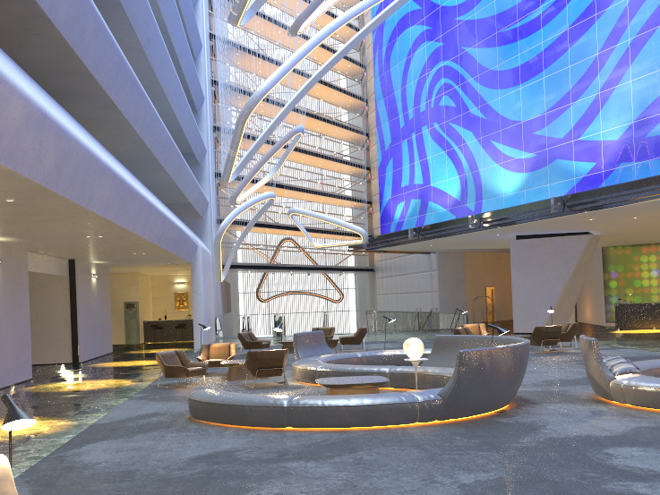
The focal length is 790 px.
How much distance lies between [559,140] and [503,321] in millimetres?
21256

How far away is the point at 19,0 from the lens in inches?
499

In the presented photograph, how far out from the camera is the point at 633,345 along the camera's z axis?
78.7 feet

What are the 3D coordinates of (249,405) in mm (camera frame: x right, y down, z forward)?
(-1104, 2174, 10743)

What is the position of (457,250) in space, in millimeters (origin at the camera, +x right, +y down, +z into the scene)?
(7182, 179, 45498)

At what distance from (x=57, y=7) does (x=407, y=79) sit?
2861cm

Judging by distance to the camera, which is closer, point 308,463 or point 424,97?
point 308,463

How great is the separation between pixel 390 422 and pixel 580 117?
64.6ft

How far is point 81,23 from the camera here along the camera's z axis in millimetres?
12857

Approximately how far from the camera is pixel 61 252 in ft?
75.4

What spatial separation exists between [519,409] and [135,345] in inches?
1054

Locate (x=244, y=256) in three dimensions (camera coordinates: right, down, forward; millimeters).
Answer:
(-4998, 527, 45945)

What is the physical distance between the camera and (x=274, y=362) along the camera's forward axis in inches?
636

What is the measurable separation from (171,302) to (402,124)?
15.4 m

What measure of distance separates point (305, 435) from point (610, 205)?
17675 mm

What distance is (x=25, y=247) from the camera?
66.4ft

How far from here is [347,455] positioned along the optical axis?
8.74 metres

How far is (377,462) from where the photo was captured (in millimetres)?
8306

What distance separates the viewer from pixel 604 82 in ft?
86.5

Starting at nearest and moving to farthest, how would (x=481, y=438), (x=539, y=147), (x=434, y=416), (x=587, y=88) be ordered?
(x=481, y=438) → (x=434, y=416) → (x=587, y=88) → (x=539, y=147)

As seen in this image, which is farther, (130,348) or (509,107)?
(130,348)

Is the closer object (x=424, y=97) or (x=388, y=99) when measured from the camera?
(x=424, y=97)

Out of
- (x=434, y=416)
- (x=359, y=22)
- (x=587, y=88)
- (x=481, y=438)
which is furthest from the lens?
(x=359, y=22)
